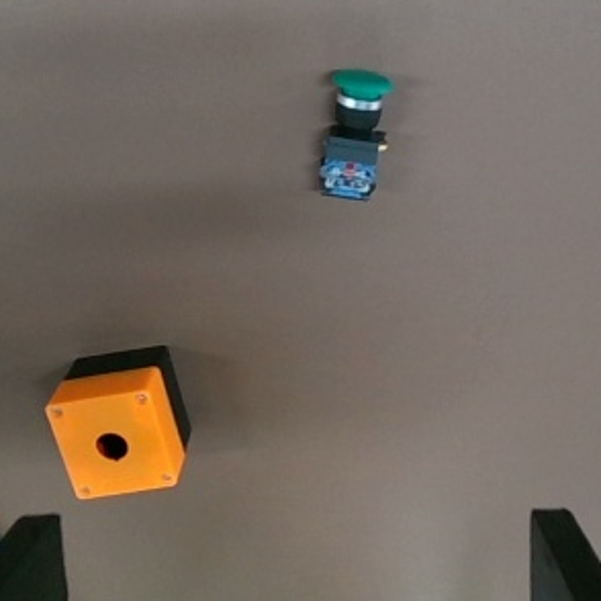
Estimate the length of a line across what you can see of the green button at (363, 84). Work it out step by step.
Physical span ≈ 3.6 cm
Edges: (336, 84), (393, 84)
Span in the image = 393 - 336 = 57 px
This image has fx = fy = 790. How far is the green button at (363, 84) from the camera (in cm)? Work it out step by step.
Distance from the camera = focal length × physical span / span in the image = 790 × 3.6 / 57 = 49.9 cm
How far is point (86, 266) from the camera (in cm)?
55.8
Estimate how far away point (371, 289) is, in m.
0.57
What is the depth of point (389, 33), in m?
0.50
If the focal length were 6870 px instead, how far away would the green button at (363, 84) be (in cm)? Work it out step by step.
Distance from the camera = focal length × physical span / span in the image = 6870 × 3.6 / 57 = 433.9 cm
